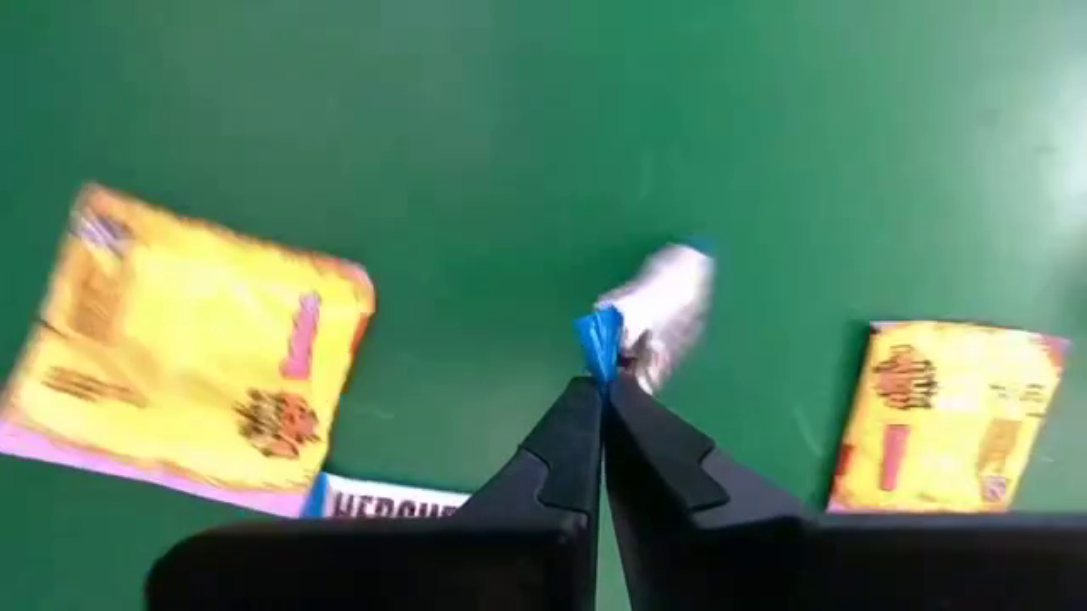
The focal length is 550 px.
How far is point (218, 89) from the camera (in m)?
0.152
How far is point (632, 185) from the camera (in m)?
0.173
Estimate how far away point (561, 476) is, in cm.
6.5
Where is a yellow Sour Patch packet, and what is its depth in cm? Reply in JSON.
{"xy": [175, 387], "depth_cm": 15.3}
